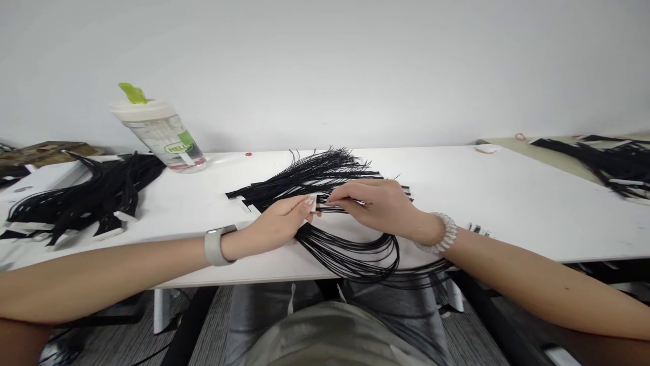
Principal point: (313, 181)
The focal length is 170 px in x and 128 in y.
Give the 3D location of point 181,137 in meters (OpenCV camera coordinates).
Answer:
(-0.277, -0.122, 0.350)

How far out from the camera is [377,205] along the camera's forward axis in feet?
0.552

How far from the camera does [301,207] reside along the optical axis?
20.8cm

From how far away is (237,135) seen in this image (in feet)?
4.144

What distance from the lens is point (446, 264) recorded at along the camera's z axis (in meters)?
0.203

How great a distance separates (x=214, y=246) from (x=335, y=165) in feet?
0.995

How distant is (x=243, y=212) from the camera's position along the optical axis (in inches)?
10.82

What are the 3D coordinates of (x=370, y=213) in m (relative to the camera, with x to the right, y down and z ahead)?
(0.062, 0.047, 0.183)

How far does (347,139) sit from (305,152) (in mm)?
978

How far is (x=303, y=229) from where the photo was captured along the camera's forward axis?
21.0 cm

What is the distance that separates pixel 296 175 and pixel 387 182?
210 millimetres

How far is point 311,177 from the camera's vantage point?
13.81 inches

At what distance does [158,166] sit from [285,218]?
0.409 metres

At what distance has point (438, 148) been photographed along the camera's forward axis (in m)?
0.486

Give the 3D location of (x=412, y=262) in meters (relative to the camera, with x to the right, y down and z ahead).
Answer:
(0.124, 0.136, 0.208)

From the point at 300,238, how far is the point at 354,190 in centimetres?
10.6

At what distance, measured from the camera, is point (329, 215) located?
0.909 feet
